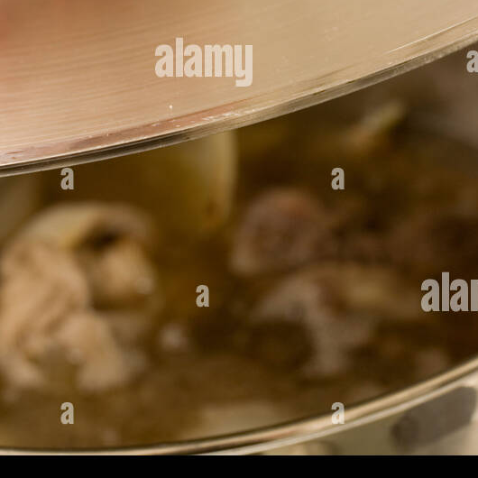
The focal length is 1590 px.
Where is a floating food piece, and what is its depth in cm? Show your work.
Position in the image: (70, 300)
Opposite edges: (14, 390), (129, 206)
Size in the image = √((129 − 14)² + (390 − 206)²) = 217 px
Actual size ≈ 6.0 cm
Distance = focal length × actual size / size in the image = 1590 × 6.0 / 217 = 44.0 cm
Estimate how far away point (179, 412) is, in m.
0.404
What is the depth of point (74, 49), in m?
0.297
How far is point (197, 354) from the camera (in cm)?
42.9
